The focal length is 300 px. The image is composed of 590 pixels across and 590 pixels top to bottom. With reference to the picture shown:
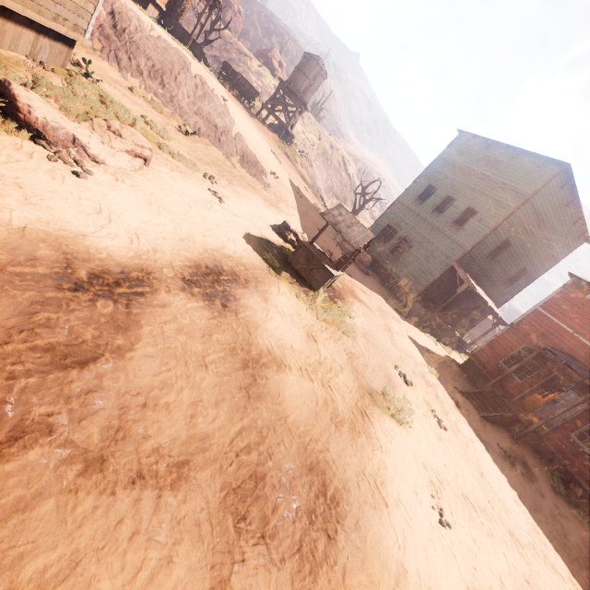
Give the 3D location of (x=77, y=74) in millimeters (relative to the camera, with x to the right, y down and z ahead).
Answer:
(-6278, -6385, 8531)

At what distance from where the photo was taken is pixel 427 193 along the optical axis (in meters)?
23.7

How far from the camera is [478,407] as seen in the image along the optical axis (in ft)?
41.4

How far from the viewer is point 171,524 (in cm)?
232

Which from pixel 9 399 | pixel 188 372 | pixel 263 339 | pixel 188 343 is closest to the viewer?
pixel 9 399

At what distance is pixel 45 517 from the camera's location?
1896 millimetres

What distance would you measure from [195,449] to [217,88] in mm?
17099

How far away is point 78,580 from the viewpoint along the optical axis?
1.79 metres

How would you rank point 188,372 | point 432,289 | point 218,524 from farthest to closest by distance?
point 432,289 > point 188,372 > point 218,524

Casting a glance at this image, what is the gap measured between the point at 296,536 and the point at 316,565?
0.97 feet

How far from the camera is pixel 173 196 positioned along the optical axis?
7.01 metres

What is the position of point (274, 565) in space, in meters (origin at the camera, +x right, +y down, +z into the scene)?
(-0.18, 2.39, 2.60)

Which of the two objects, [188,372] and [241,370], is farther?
[241,370]

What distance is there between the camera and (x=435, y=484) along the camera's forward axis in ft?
17.6

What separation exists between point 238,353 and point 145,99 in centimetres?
1305

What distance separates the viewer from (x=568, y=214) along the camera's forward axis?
17.9m

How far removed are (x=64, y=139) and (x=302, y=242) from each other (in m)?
5.85

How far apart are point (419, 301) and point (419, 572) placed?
16994 millimetres

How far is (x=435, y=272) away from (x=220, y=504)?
1872cm

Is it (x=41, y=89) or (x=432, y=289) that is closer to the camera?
(x=41, y=89)

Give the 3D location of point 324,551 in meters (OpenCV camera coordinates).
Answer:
(0.30, 2.60, 2.98)

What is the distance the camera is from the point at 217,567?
2314 mm
